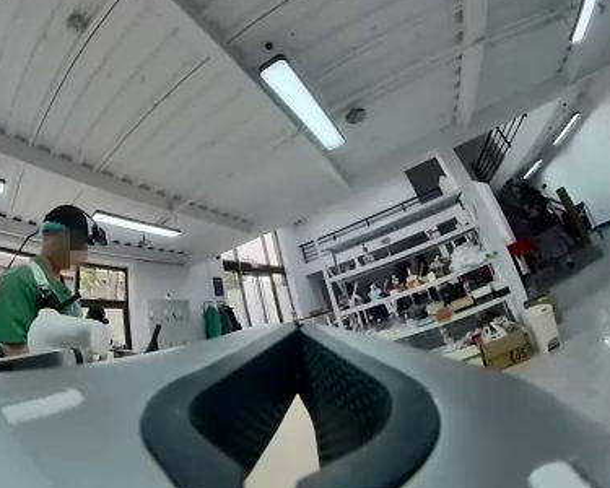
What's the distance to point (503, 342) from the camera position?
1.79 meters.

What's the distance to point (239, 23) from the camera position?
1.17 meters.

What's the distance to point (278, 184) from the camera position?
3.24 meters.

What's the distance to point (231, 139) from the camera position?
2.19 meters.

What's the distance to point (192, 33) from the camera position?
1.01 meters.

